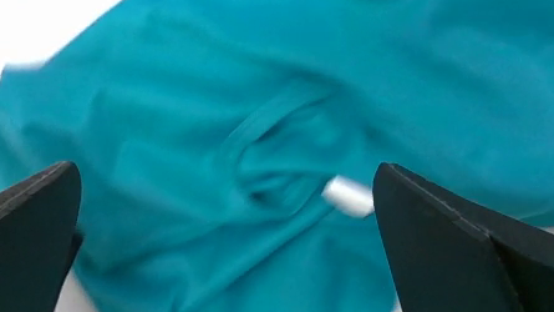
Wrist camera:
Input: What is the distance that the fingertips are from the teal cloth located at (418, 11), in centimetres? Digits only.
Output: 17.6
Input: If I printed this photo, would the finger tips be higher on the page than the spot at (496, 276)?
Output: yes
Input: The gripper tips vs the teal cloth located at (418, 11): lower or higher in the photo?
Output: lower
